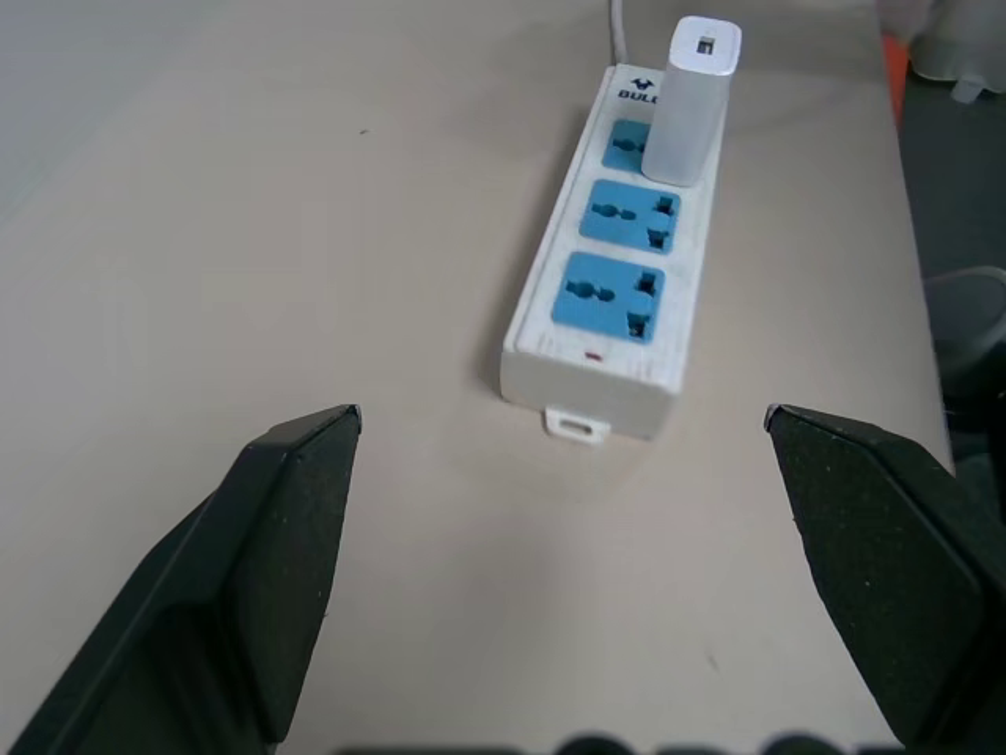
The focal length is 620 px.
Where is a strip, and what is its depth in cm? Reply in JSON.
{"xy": [612, 282], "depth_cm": 19.3}
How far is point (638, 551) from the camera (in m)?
0.17
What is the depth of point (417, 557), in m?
0.17
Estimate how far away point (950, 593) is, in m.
0.06
